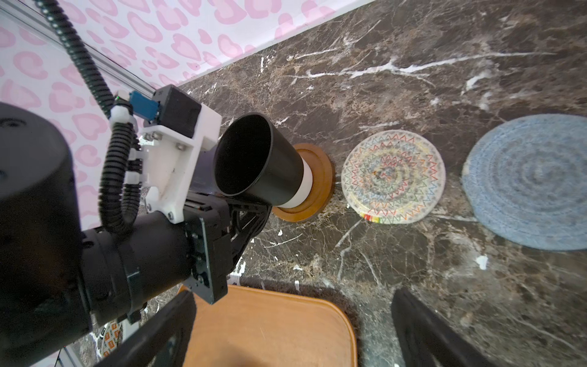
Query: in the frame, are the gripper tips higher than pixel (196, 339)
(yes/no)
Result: Yes
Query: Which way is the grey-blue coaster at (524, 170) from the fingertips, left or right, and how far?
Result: Right by 203 millimetres
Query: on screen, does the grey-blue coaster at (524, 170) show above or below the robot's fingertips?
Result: Above
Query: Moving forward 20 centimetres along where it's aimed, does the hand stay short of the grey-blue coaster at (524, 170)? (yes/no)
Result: No
